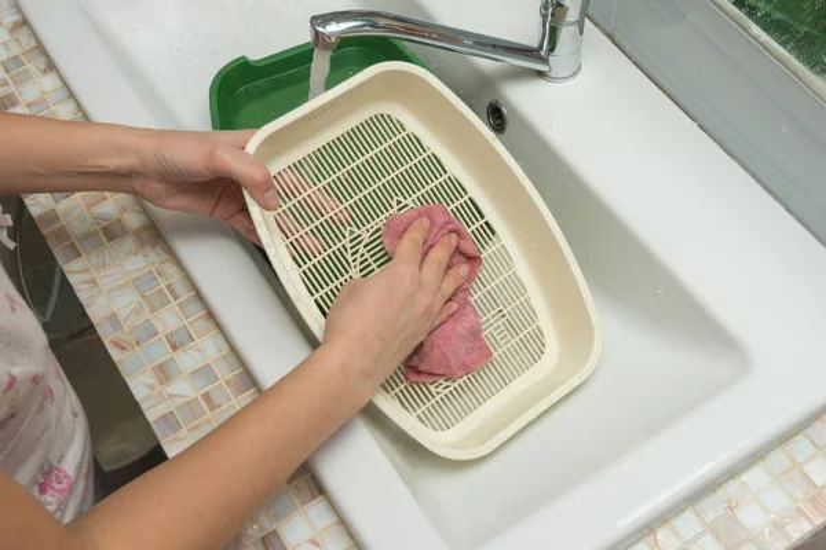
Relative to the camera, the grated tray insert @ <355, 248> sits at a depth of 111.9 cm.
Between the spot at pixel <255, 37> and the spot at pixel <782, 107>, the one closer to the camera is the spot at pixel <782, 107>.
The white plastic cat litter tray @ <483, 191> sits 115.8 cm from the camera.
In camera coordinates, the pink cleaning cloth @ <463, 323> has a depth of 107.9 cm.
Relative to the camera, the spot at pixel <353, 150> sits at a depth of 115.2 cm.
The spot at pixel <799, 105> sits 104.6 cm from the camera.
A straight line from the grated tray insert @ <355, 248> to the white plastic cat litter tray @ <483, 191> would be 13.4 cm long.
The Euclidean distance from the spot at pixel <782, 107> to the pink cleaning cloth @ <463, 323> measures 32.7 cm.
